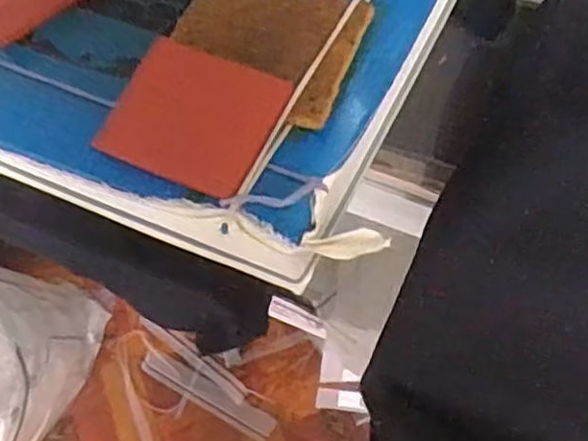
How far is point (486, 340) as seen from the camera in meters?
0.514

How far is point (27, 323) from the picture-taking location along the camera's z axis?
52.25 inches

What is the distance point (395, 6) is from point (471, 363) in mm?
251

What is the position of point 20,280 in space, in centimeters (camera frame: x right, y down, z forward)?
(-56.3, 12.3, 150.2)

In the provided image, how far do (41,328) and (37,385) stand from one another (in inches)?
4.93

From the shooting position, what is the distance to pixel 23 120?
441 millimetres

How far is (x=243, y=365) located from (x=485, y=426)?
99.4 cm

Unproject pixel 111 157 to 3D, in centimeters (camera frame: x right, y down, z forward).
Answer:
(-10.4, -3.6, 41.4)

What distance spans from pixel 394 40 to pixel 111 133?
0.183 meters

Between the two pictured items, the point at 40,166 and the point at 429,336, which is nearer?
the point at 40,166

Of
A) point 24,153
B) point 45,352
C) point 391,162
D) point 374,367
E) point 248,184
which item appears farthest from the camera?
point 45,352

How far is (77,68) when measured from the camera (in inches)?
18.87

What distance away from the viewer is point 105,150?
1.361ft

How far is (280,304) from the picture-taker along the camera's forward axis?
109.0 centimetres

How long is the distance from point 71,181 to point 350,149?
0.534ft

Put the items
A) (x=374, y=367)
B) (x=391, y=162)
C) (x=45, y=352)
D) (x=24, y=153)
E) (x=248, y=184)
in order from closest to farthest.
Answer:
(x=248, y=184) → (x=24, y=153) → (x=374, y=367) → (x=391, y=162) → (x=45, y=352)

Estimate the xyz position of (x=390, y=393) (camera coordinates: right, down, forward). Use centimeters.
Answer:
(6.6, 11.7, 48.4)

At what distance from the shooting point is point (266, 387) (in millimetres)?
1432

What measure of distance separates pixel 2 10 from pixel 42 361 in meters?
0.975

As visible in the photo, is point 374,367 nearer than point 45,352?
Yes

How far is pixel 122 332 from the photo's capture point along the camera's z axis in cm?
152.6

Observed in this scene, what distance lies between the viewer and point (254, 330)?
1.752 ft

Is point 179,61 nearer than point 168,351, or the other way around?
point 179,61
